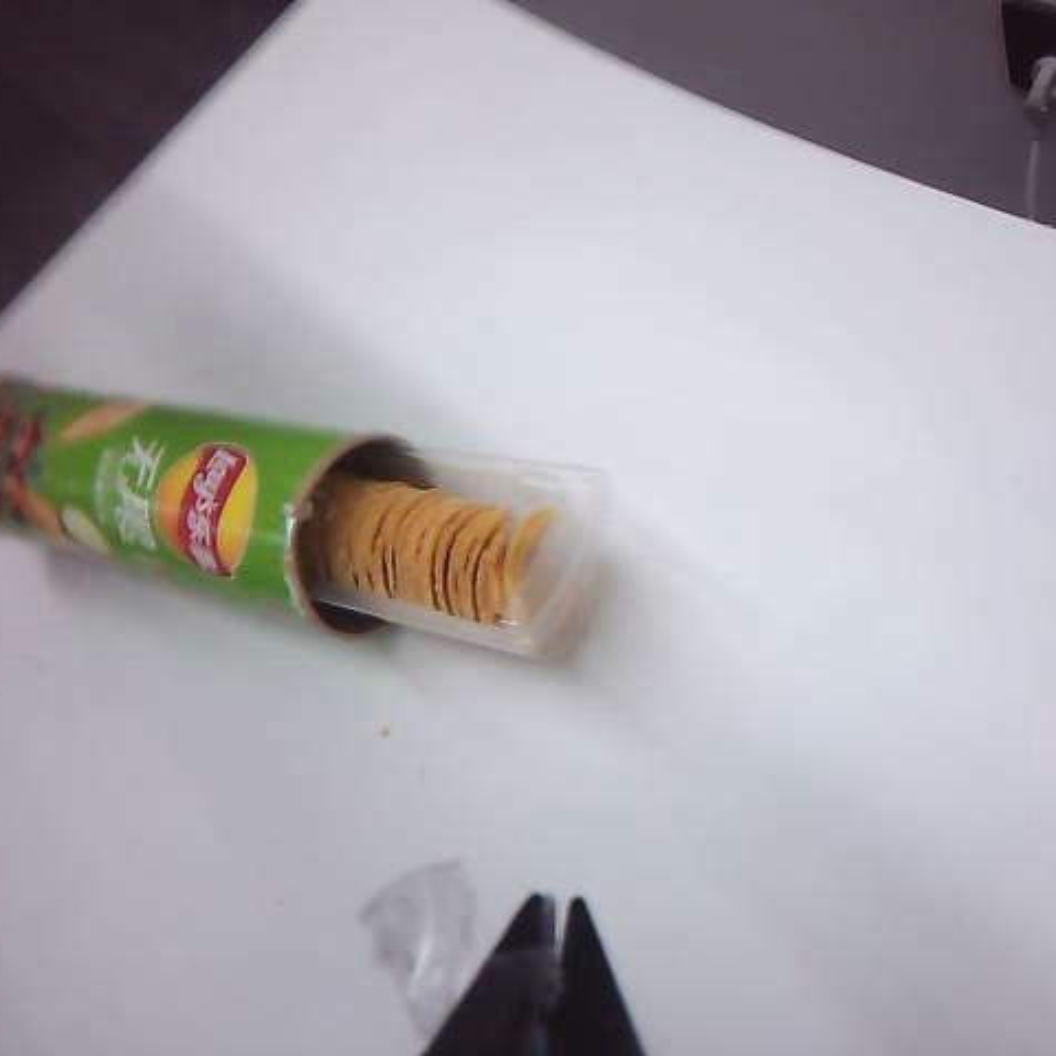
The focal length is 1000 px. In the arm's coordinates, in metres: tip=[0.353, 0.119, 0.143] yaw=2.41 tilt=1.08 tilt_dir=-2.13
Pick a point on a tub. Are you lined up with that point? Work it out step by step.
Tub: pixel (141, 485)
Spot straight below the gripper: (851, 1024)
Offset right in the image ≈ -0.209 m
Offset up in the image ≈ 0.154 m
Image right, in the arm's axes = (cos(yaw), sin(yaw)) = (cos(2.41), sin(2.41)) = (-0.744, 0.668)
Image up, in the arm's axes = (-sin(yaw), cos(yaw)) = (-0.668, -0.744)
Move = offset right × image right + offset up × image up = -0.209 × (-0.744, 0.668) + 0.154 × (-0.668, -0.744) = (0.053, -0.254) m
Target = tip + move = (0.353, 0.119) + (0.053, -0.254) = (0.406, -0.135) m
Distance to move = √(0.053² + (-0.254)²) = 0.259 m
Lined up (within 0.02 m)? 0.259 ≥ 0.02, so no
